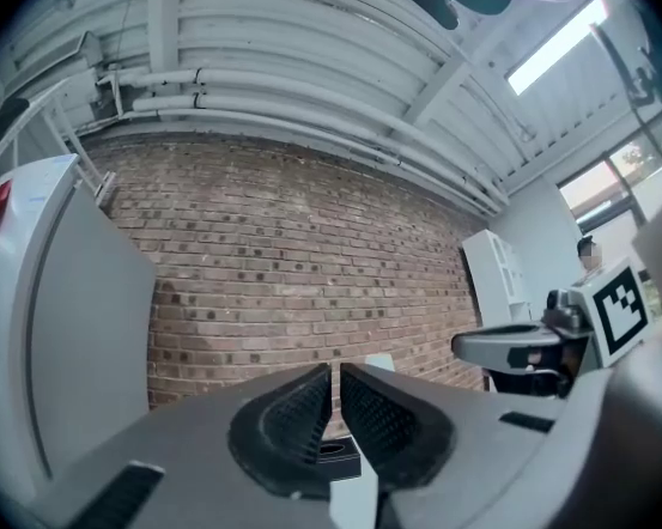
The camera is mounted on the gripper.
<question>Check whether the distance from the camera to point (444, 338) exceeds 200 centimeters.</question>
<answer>no</answer>
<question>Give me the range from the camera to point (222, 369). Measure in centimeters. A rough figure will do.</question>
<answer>approximately 57 centimeters</answer>
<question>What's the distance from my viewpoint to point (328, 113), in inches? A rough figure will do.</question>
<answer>approximately 43 inches</answer>
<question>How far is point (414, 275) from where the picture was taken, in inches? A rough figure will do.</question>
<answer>approximately 44 inches</answer>
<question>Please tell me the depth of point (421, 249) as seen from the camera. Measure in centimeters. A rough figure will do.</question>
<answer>approximately 124 centimeters</answer>
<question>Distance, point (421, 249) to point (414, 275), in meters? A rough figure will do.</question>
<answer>approximately 0.26 meters</answer>
